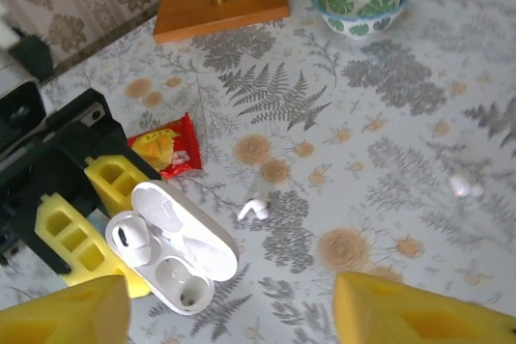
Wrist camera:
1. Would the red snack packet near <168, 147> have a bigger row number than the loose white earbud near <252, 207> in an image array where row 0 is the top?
No
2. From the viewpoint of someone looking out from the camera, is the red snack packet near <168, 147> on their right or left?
Left
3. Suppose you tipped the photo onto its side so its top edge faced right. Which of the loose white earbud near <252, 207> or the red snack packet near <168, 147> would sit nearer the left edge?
The loose white earbud
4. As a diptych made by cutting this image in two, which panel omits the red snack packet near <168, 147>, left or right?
Right
